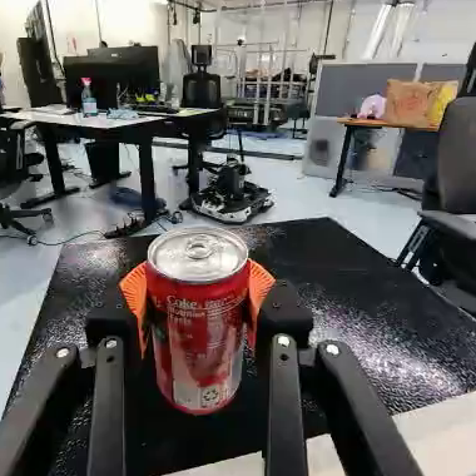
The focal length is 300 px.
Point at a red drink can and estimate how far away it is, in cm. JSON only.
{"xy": [196, 271], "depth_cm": 14.7}
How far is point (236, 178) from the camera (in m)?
2.38
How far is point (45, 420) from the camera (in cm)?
10.0
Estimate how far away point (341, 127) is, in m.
3.15
